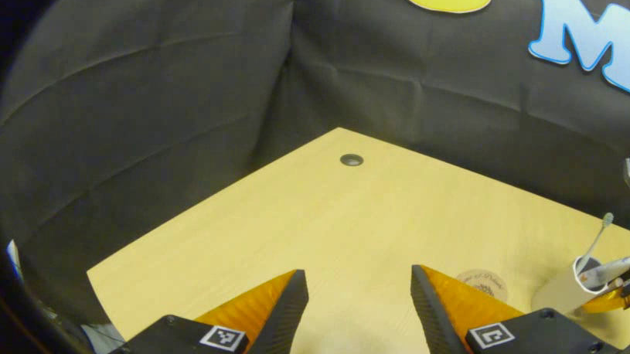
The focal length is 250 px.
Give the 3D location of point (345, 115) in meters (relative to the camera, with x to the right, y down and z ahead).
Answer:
(0.104, -0.250, 0.857)

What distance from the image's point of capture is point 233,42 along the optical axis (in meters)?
0.67

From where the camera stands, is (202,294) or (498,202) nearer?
(202,294)

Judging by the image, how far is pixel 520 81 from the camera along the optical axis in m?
0.45

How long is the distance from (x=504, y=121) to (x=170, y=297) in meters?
0.89

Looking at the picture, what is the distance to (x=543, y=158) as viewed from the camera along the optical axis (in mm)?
485

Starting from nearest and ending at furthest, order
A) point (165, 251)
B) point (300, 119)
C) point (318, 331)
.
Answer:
point (318, 331), point (165, 251), point (300, 119)

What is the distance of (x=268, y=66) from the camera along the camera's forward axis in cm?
83.8

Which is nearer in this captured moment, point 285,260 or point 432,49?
point 285,260

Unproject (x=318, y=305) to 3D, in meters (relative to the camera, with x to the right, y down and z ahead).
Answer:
(-0.003, 0.208, 0.310)

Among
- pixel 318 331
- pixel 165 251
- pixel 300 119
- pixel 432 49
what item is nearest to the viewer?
pixel 318 331

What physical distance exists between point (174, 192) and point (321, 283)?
62.8 centimetres

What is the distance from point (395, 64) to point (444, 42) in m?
0.17

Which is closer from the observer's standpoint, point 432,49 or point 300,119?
point 432,49

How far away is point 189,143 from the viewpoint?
0.72m

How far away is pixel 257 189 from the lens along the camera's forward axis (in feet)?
1.77

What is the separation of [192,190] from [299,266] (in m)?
0.59

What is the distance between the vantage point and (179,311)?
0.28m

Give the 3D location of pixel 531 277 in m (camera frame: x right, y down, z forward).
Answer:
(0.393, 0.227, 0.295)

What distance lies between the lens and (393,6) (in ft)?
1.87

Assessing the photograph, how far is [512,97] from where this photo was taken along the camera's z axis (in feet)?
1.60

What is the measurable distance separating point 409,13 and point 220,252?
2.773 feet

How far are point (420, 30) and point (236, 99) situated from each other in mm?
653
